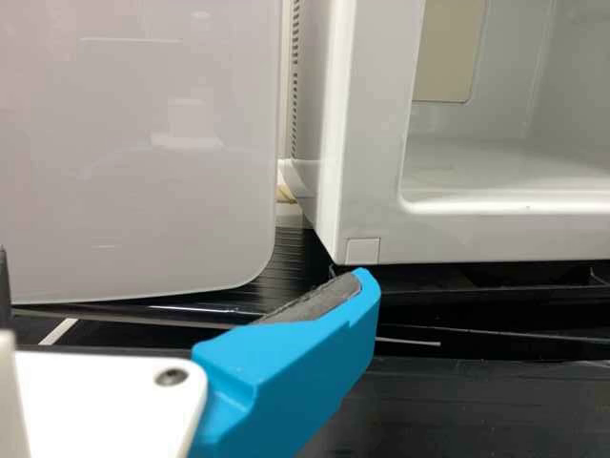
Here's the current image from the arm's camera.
<question>How far back from the lens is the point at [330, 181] in cm?</question>
<answer>24.1</answer>
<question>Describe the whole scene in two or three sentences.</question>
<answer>A white box-shaped appliance that looks like a microwave stands open on a dark, ridged surface, with its pale interior visible on the right. A large, glossy, light-coloured panel with rounded corners fills the left side. A blue gripper finger with a grey pad, attached to a white part with a screw, reaches in from the bottom.</answer>
<question>Tell me: the point at [223, 31] or the point at [561, 216], which is nearer the camera?</question>
<answer>point at [223, 31]</answer>
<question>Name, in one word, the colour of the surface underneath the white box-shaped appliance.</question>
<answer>Black</answer>
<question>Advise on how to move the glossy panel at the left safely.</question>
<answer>Push it slowly and gently near its edge, keeping the gripper from scratching its smooth surface.</answer>
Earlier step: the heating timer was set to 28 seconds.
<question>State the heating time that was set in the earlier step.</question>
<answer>28 seconds</answer>
<question>Any idea how far the point at [376, 223] is from the point at [311, 174] in cm?</question>
<answer>6.6</answer>
<question>does the point at [311, 174] sit closer to the lens than the point at [376, 223] does</question>
<answer>No</answer>
